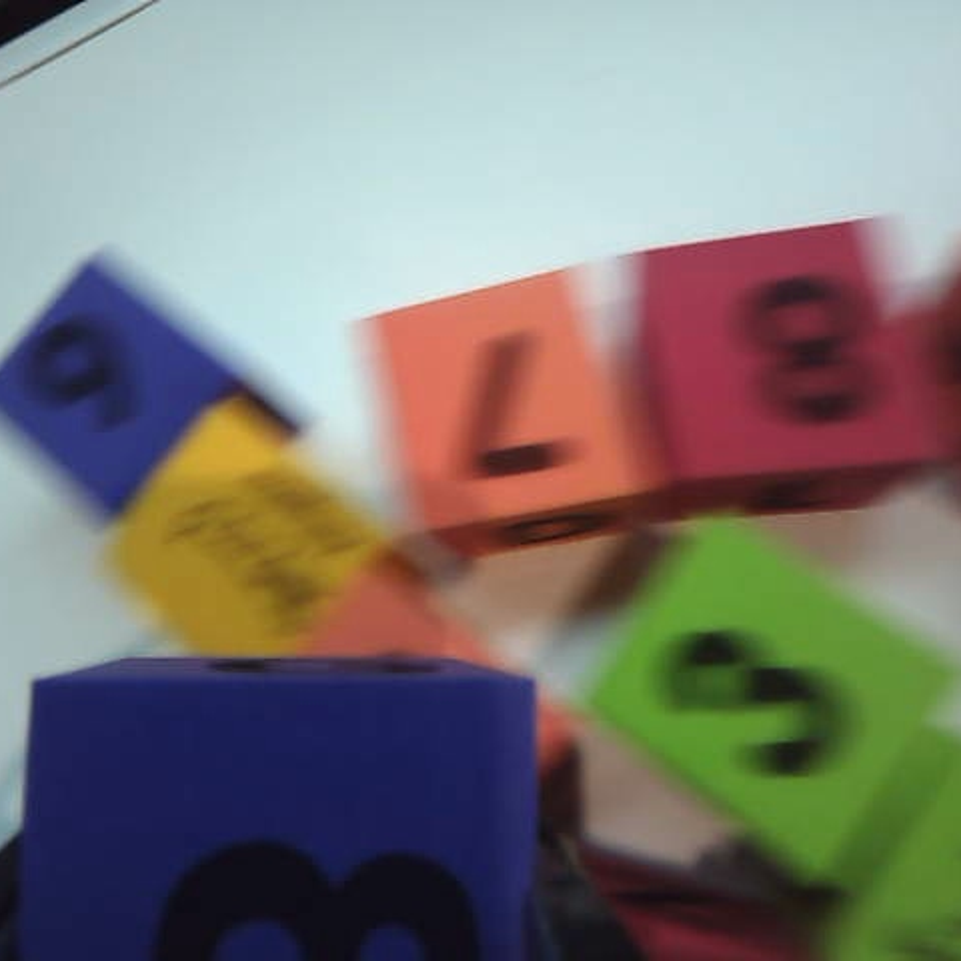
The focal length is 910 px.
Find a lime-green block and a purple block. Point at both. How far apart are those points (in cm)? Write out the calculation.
Lime-green block: pixel (785, 699), depth ≈ 16.5 cm
Purple block: pixel (105, 381), depth ≈ 21.0 cm
Difference in the image plane ≈ 15.0 cm
Depth difference = 21.0 − 16.5 = 4.5 cm
Distance = √(difference in the image plane² + depth difference²) = √(15.0² + 4.5²) = 15.7 cm
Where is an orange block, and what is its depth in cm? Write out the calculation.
Pixel: (517, 455)
Edge pixels: (397, 446), (621, 390)
Span in pixels = √((621 − 397)² + (446 − 390)²) = 231 px
True span ≈ 4.7 cm
Depth = focal length × true span / span in pixels = 910 × 4.7 / 231 = 18.5 cm
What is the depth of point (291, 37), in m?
0.279
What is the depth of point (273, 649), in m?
0.188
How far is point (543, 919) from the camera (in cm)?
8.2
